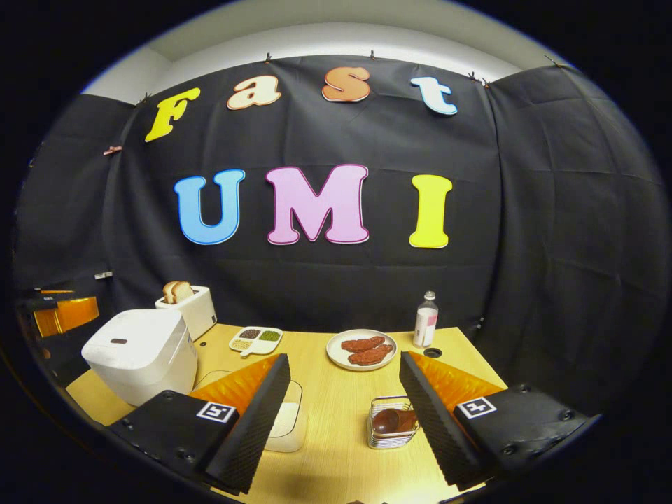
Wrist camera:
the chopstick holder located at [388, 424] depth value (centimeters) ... 25
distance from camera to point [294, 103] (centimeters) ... 68
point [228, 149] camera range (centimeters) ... 69
